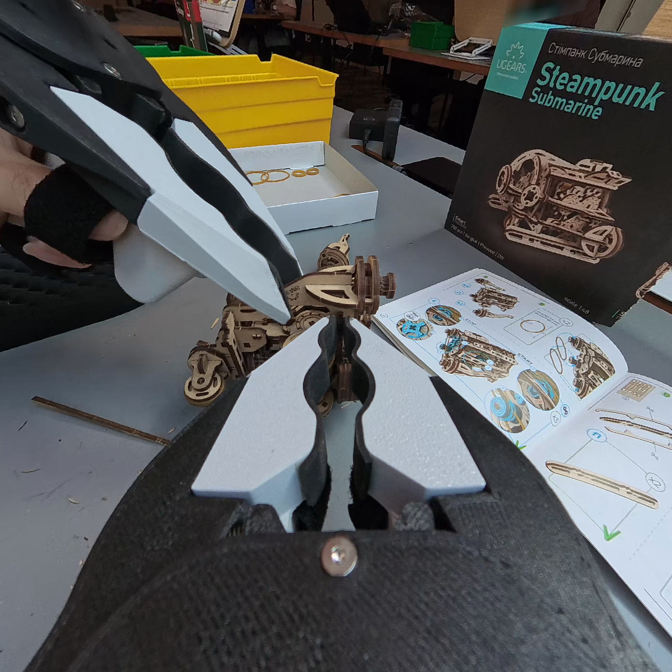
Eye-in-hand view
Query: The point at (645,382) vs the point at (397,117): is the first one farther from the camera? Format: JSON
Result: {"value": false}
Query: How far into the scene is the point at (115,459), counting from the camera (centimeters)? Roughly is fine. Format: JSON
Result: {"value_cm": 18}
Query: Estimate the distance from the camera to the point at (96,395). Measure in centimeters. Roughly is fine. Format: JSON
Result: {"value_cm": 21}
